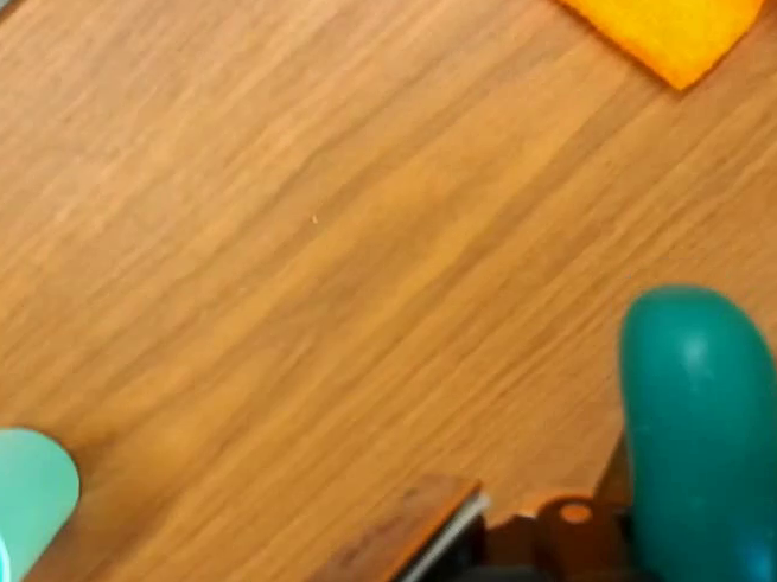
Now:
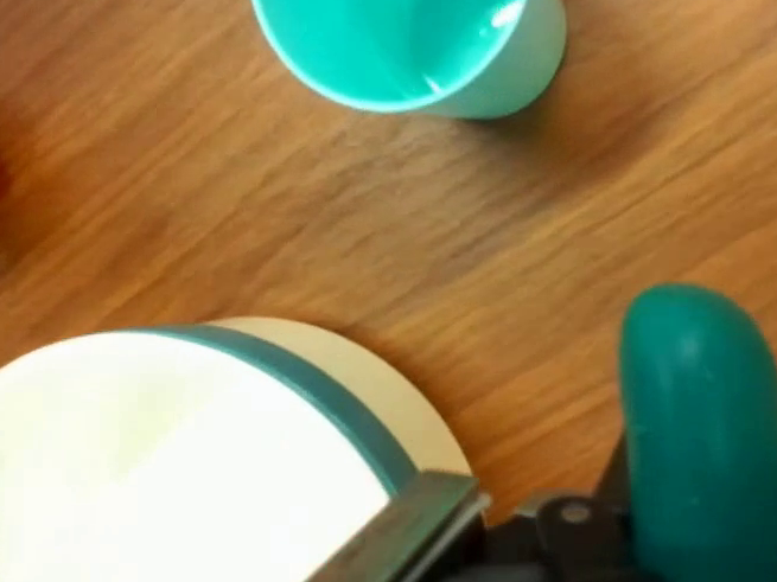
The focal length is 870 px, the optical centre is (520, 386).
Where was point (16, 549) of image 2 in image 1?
out of view
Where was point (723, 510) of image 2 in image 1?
on the gripper
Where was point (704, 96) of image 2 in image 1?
[177, 500]
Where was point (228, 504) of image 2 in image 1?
out of view
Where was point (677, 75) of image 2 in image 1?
[156, 490]
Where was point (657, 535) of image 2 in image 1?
on the gripper
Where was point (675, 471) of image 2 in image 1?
on the gripper
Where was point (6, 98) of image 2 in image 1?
out of view
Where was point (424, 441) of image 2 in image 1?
out of view
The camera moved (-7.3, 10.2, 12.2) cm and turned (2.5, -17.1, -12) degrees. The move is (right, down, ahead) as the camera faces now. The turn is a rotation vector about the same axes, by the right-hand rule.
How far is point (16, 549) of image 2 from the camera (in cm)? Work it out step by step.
In image 1: out of view, so can't triangulate
Estimated depth ≈ 21.2 cm
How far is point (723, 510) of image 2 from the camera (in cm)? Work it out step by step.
In image 1: it moves with the camera, so can't triangulate
Estimated depth ≈ 11.6 cm
